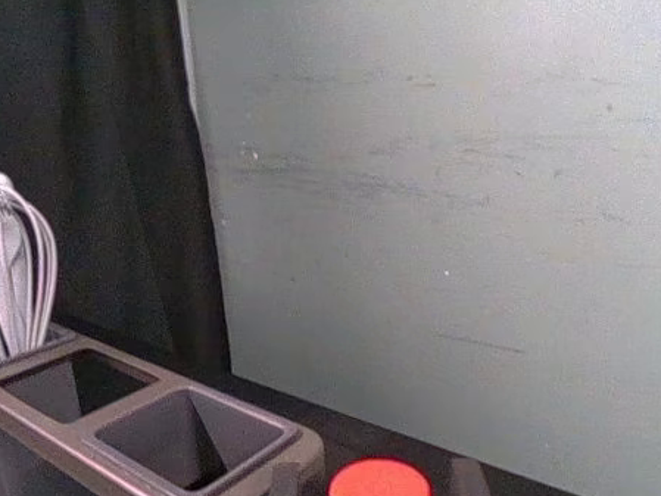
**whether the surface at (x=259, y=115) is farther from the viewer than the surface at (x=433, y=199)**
yes

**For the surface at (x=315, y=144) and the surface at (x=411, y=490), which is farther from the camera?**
the surface at (x=315, y=144)

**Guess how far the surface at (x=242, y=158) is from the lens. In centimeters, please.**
roughly 91.6 centimetres

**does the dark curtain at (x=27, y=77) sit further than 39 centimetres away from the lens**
yes

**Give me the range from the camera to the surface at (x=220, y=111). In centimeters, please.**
roughly 91.9 centimetres

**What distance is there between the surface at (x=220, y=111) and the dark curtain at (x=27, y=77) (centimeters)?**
roughly 27.1 centimetres

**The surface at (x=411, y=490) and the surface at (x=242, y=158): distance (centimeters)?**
roughly 80.0 centimetres

